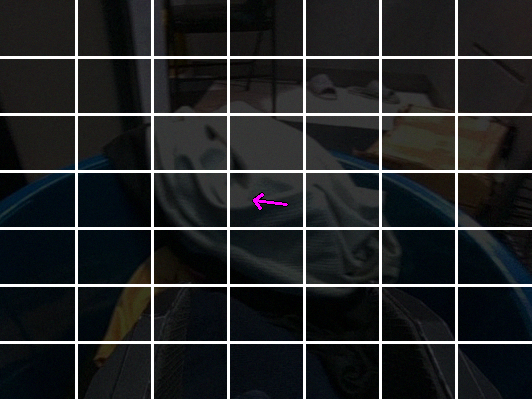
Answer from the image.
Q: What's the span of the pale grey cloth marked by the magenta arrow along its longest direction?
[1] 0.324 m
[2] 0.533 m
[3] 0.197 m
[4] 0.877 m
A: 3
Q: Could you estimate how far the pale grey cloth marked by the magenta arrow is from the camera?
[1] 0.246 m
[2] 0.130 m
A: 1
